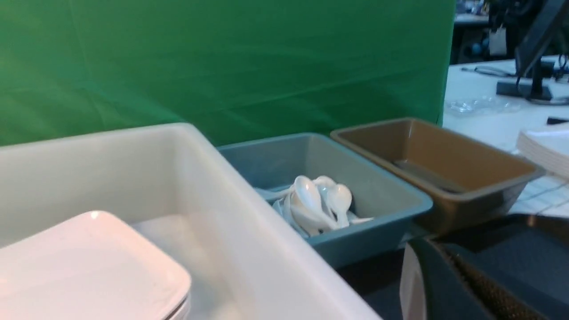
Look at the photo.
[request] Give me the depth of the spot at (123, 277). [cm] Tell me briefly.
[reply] Along the camera's viewing axis, the spot at (123, 277) is 45.9 cm out.
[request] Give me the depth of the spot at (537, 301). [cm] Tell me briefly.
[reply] Along the camera's viewing axis, the spot at (537, 301) is 7.2 cm out.
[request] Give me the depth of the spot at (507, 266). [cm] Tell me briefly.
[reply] Along the camera's viewing axis, the spot at (507, 266) is 52.8 cm out.
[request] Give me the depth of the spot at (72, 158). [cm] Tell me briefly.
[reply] Along the camera's viewing axis, the spot at (72, 158) is 54.8 cm out.
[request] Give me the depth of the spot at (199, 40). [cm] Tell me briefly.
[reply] Along the camera's viewing axis, the spot at (199, 40) is 58.1 cm out.
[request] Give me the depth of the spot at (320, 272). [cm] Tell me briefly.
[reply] Along the camera's viewing axis, the spot at (320, 272) is 30.0 cm out.
